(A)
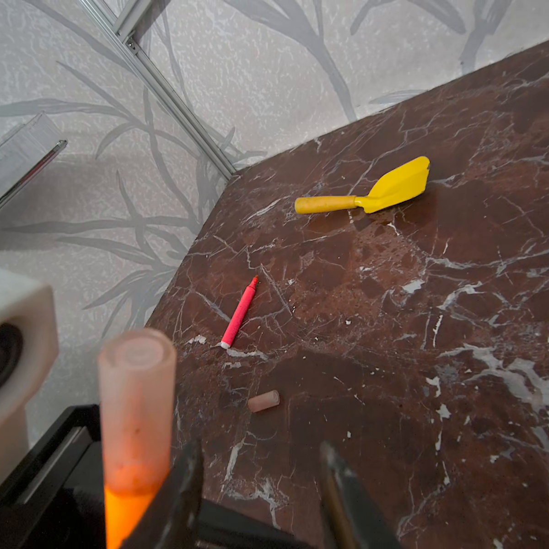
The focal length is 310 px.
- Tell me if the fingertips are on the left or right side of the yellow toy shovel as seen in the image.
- left
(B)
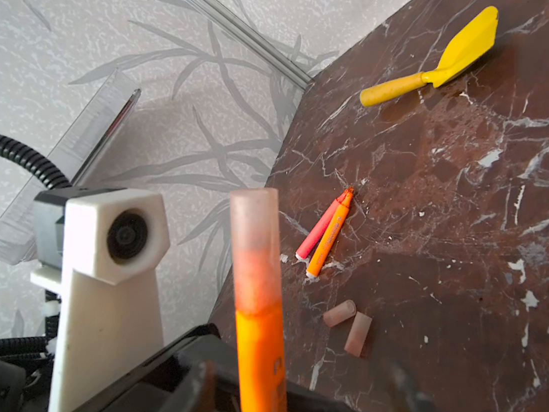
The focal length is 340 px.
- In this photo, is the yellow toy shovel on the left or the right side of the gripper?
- right
